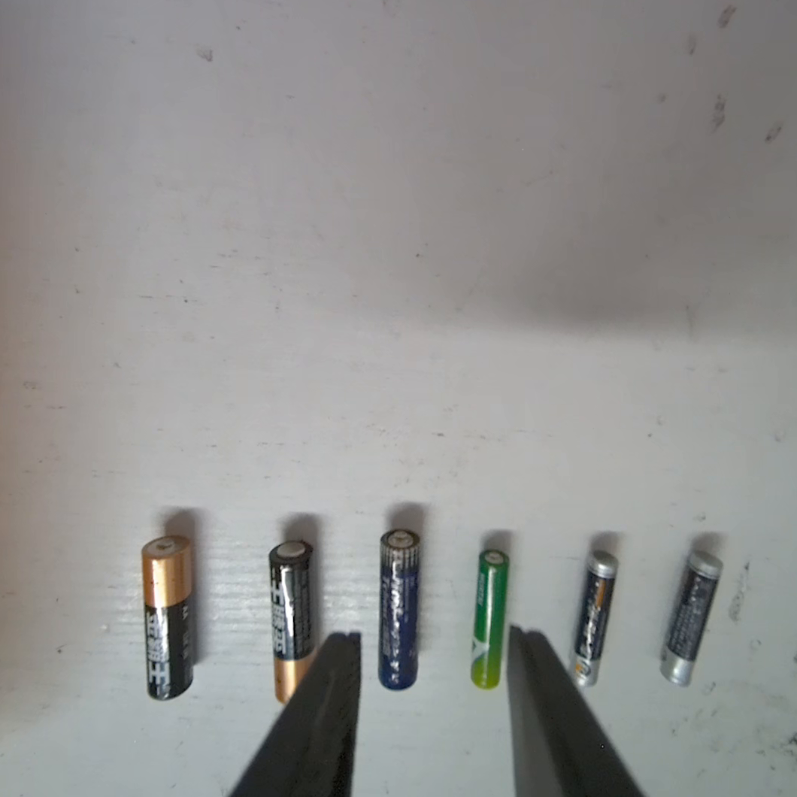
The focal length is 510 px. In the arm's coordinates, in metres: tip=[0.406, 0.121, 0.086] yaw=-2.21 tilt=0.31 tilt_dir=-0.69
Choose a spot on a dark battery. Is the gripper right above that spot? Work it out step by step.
Dark battery: pixel (401, 540)
Going straight down, the gripper lands at: (426, 499)
Gap right in the picture ≈ -0.008 m
Gap up in the picture ≈ -0.010 m
Picture right, in the arm's axes = (cos(yaw), sin(yaw)) = (cos(-2.21), sin(-2.21)) = (-0.597, -0.803)
Picture up, in the arm's axes = (-sin(yaw), cos(yaw)) = (0.803, -0.597)
Move = gap right × picture right + gap up × picture up = -0.008 × (-0.597, -0.803) + (-0.010) × (0.803, -0.597) = (-0.003, 0.012) m
Target = tip + move = (0.406, 0.121) + (-0.003, 0.012) = (0.403, 0.133) m
Length of the move = √((-0.003)² + 0.012²) = 0.012 m
Lined up (within 0.02 m)? 0.012 < 0.02, so yes
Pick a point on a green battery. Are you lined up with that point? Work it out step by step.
Green battery: pixel (491, 610)
Going straight down, the gripper lands at: (426, 499)
Gap right in the picture ≈ 0.022 m
Gap up in the picture ≈ -0.032 m
Picture right, in the arm's axes = (cos(yaw), sin(yaw)) = (cos(-2.21), sin(-2.21)) = (-0.597, -0.803)
Picture up, in the arm's axes = (-sin(yaw), cos(yaw)) = (0.803, -0.597)
Move = gap right × picture right + gap up × picture up = 0.022 × (-0.597, -0.803) + (-0.032) × (0.803, -0.597) = (-0.039, 0.001) m
Target = tip + move = (0.406, 0.121) + (-0.039, 0.001) = (0.367, 0.122) m
Length of the move = √((-0.039)² + 0.001²) = 0.039 m
Lined up (within 0.02 m)? 0.039 ≥ 0.02, so no
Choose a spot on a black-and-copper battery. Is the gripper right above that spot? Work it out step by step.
Black-and-copper battery: pixel (170, 550)
Going straight down, the gripper lands at: (426, 499)
Gap right in the picture ≈ -0.080 m
Gap up in the picture ≈ -0.012 m
Picture right, in the arm's axes = (cos(yaw), sin(yaw)) = (cos(-2.21), sin(-2.21)) = (-0.597, -0.803)
Picture up, in the arm's axes = (-sin(yaw), cos(yaw)) = (0.803, -0.597)
Move = gap right × picture right + gap up × picture up = -0.080 × (-0.597, -0.803) + (-0.012) × (0.803, -0.597) = (0.038, 0.071) m
Target = tip + move = (0.406, 0.121) + (0.038, 0.071) = (0.444, 0.192) m
Length of the move = √(0.038² + 0.071²) = 0.081 m
Lined up (within 0.02 m)? 0.081 ≥ 0.02, so no
